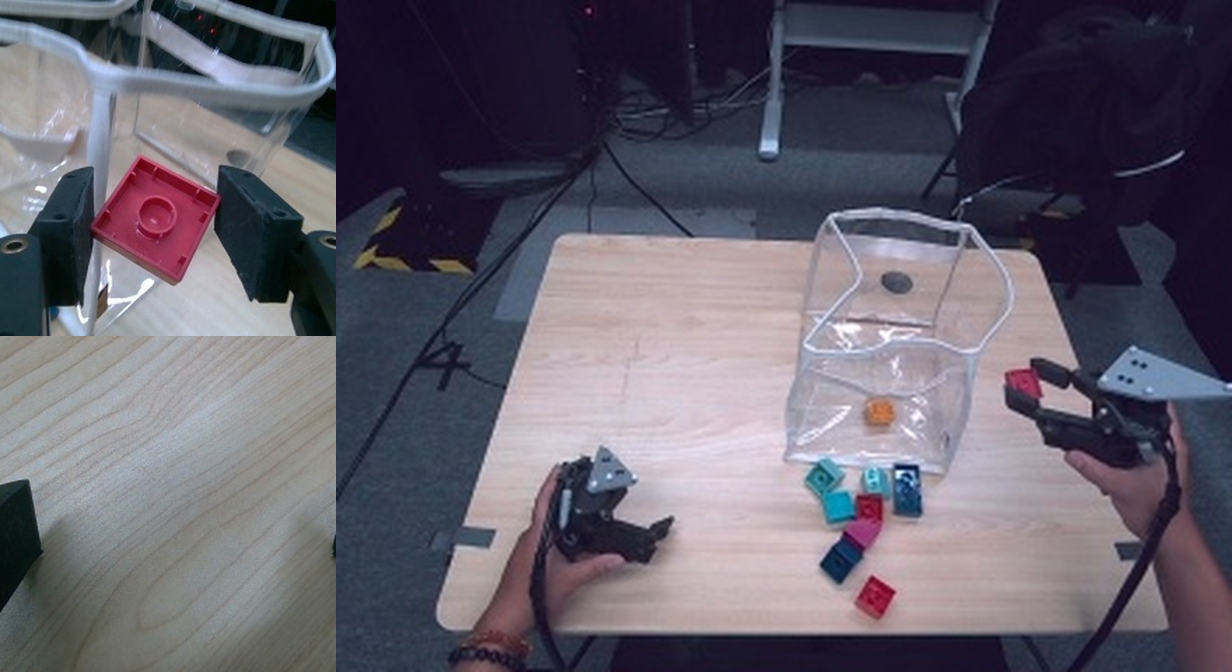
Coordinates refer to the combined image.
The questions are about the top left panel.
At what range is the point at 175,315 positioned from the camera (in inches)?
10.65

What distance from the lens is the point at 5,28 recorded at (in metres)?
0.167

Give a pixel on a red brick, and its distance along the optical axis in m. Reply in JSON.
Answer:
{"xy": [154, 219], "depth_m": 0.092}

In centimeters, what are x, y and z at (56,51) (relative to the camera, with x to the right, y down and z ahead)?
(-6.1, -6.4, 16.0)

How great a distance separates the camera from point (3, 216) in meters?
0.305

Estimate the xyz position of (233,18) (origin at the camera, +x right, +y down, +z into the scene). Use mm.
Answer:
(62, -144, 303)

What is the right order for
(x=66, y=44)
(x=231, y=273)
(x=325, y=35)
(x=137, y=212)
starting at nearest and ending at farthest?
(x=137, y=212) < (x=66, y=44) < (x=325, y=35) < (x=231, y=273)

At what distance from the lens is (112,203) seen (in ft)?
0.299

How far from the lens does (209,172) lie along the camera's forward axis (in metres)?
0.419

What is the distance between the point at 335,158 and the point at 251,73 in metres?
1.618

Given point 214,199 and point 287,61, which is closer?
point 214,199

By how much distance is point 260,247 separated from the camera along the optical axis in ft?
0.245

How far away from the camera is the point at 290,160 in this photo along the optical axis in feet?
1.585

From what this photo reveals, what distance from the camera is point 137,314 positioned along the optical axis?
0.867 feet

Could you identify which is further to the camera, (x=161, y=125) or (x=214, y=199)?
(x=161, y=125)

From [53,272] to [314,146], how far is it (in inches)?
74.74

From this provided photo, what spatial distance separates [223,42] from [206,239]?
0.209 meters

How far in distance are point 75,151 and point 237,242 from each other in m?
0.106
